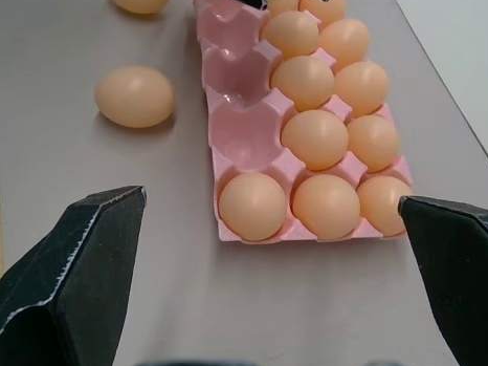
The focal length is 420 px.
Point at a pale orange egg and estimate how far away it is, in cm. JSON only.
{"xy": [379, 194], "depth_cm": 25.6}
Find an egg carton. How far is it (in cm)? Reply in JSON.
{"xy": [248, 112], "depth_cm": 27.5}
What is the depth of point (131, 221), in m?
0.089
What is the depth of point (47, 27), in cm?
29.3
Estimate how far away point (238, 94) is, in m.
0.297
